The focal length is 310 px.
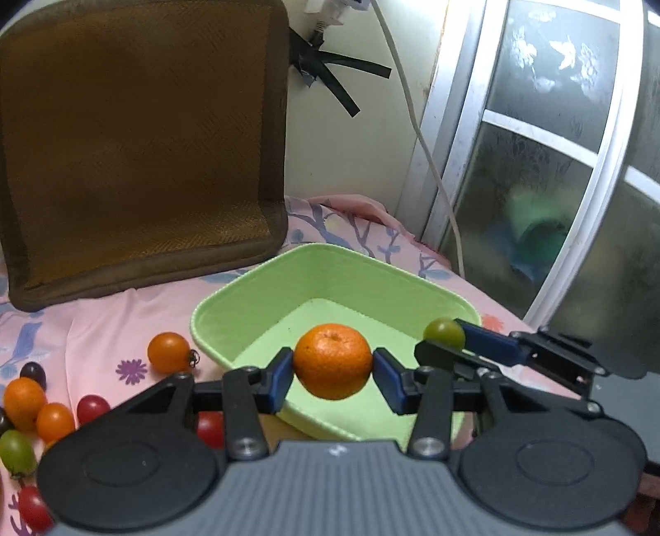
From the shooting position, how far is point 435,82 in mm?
433

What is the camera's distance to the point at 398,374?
111 millimetres

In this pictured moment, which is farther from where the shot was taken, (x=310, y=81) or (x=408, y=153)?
(x=408, y=153)

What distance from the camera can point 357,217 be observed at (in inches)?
18.84

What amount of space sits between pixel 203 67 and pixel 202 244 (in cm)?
20.0

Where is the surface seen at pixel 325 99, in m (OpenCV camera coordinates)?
(-0.018, -0.249, 0.365)

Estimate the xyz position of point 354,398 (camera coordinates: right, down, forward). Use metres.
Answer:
(0.012, 0.080, 0.204)

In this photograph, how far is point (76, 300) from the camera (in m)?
0.21

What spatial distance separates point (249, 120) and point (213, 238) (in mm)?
144

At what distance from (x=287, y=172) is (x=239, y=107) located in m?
0.12

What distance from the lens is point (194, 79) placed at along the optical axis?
0.799ft

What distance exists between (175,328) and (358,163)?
0.37 m

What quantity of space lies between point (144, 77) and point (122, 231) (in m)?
0.17

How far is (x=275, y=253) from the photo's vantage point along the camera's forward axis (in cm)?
37.0

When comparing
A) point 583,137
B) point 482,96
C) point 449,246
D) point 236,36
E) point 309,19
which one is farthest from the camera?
point 449,246

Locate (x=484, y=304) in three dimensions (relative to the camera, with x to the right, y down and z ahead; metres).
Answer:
(0.179, 0.025, 0.347)

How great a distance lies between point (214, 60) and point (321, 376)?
1.057 ft

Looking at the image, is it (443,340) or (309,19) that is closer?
(443,340)

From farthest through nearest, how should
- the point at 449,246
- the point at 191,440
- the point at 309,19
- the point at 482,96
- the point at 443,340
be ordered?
the point at 449,246, the point at 482,96, the point at 309,19, the point at 443,340, the point at 191,440

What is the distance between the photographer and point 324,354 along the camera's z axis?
138 mm

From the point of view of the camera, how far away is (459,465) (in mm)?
53

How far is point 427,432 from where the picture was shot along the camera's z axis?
0.07 meters

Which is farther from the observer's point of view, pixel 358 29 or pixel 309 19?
pixel 358 29
